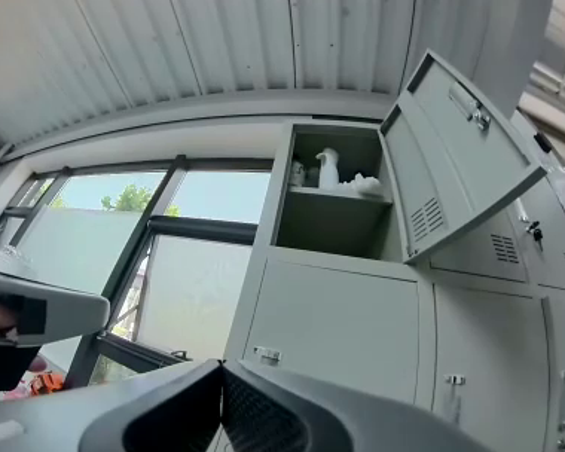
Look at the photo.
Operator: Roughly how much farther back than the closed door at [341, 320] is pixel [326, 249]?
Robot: 0.406 m
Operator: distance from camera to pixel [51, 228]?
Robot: 1.477 m
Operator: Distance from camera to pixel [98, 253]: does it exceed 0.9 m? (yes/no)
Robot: Yes
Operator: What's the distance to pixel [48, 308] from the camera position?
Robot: 0.068 m
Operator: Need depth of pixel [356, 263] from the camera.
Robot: 0.385 m
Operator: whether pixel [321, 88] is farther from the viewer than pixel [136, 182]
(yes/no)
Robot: No
